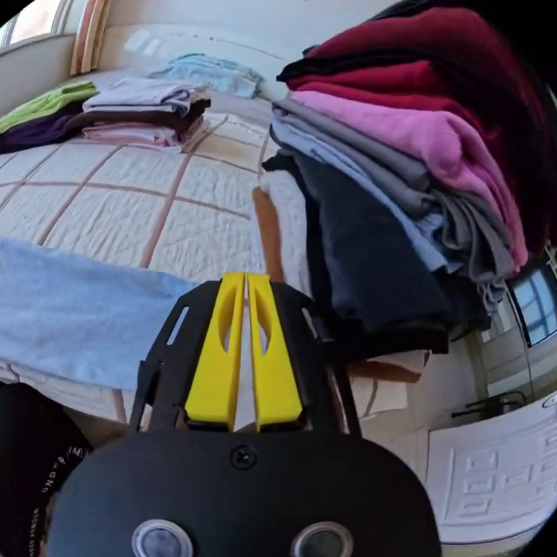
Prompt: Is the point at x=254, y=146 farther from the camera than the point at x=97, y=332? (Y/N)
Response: Y

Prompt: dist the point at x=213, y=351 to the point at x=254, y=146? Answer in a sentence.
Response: My estimate is 613 mm.

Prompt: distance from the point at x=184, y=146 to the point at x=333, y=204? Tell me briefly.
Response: Around 420 mm.

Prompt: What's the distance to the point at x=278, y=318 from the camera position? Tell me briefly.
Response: Looks like 90 mm.

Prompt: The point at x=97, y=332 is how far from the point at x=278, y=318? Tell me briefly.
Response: Close to 195 mm.

